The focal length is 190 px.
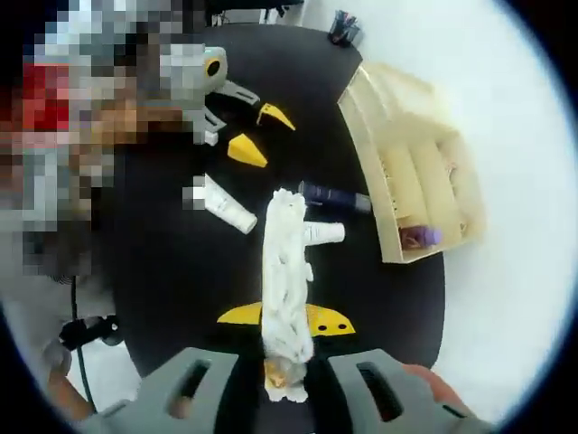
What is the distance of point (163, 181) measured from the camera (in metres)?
0.259

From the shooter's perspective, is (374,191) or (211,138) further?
(374,191)

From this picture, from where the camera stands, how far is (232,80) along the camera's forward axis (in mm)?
323

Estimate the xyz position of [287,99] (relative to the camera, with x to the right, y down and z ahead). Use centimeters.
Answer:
(0.0, -23.9, 33.7)

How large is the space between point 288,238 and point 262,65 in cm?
44.9

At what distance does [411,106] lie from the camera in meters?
0.209

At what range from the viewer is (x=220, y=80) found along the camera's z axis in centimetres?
18.9

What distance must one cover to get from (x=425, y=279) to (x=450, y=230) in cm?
13.1

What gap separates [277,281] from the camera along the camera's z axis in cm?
8.8

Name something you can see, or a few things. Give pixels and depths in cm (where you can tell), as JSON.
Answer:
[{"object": "cream drawer cabinet", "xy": [411, 154]}, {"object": "long whitish pouch", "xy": [287, 271], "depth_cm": 9.2}, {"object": "dark pen holder", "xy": [343, 27]}, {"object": "dark bottle", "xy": [335, 196], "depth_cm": 28.1}, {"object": "purple bottle", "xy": [421, 237], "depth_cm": 24.0}, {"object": "black cable", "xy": [74, 302]}]

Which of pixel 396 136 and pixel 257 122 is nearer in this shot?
pixel 257 122

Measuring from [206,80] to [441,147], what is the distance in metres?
0.388

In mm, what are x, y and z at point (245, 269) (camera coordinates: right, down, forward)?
(-60, 76, 261)

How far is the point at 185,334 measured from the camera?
0.220m

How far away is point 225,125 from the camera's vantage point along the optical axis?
19.7cm

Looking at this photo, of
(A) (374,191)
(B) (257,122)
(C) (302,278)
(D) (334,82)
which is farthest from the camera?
(D) (334,82)

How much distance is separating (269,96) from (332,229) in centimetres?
28.6

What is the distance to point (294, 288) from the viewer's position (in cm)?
8.4
